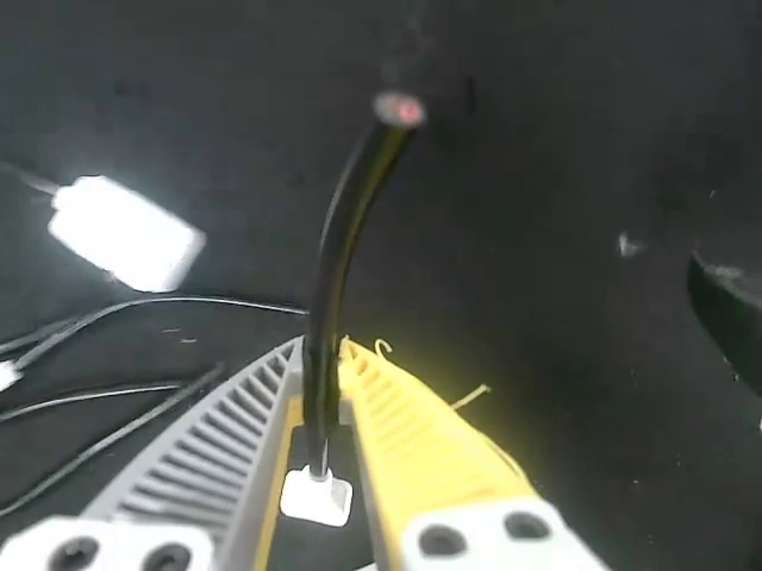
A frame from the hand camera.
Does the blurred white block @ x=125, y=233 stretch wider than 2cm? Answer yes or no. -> yes
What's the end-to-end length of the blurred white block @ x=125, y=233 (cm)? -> 6.6cm
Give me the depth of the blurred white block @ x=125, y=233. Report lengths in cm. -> 23.1cm
